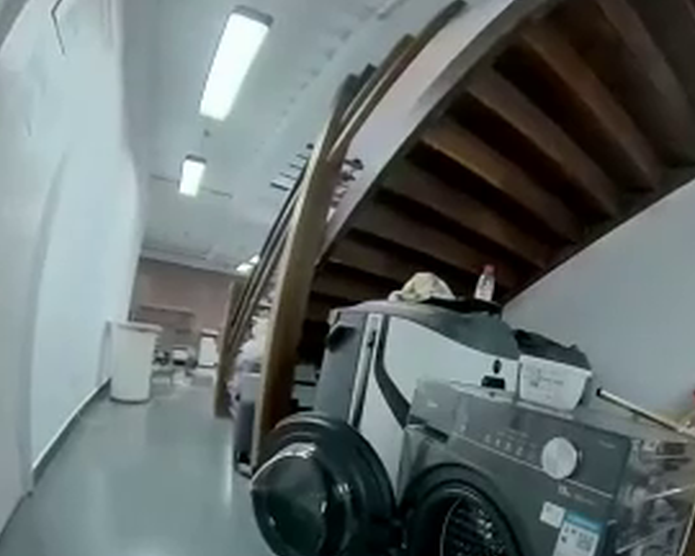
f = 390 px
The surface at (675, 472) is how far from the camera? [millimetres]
Roughly 473 millimetres from the viewpoint.
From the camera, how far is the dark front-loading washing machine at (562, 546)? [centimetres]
Depth: 42.4 centimetres.
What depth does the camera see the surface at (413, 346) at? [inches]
It's about 48.6 inches away.
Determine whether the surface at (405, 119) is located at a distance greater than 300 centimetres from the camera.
no
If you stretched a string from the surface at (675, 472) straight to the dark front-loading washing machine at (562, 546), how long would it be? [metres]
It comes to 0.299 metres.
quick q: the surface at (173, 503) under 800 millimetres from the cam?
no
